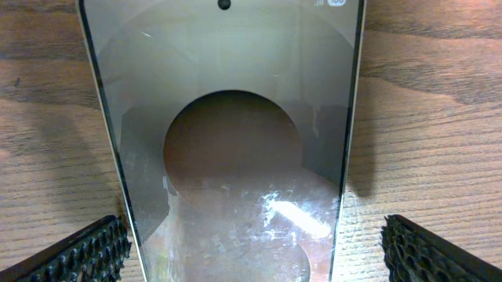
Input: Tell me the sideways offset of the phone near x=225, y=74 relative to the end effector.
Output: Left: 0.7cm.
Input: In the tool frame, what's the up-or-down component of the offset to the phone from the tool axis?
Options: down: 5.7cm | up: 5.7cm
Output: up: 5.7cm
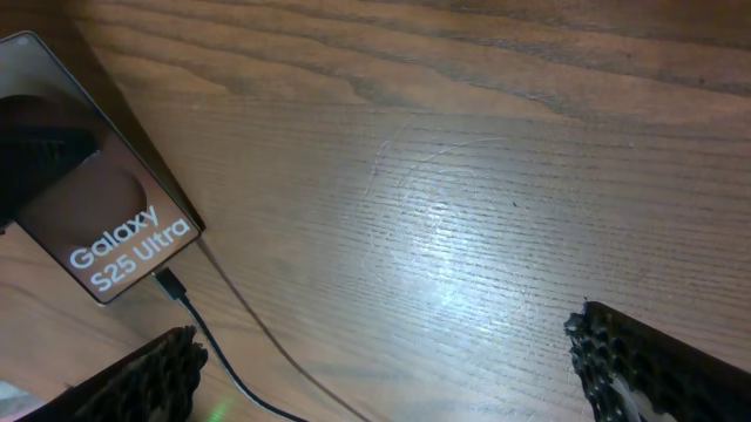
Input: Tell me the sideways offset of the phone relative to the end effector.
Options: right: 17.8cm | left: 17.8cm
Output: left: 17.8cm
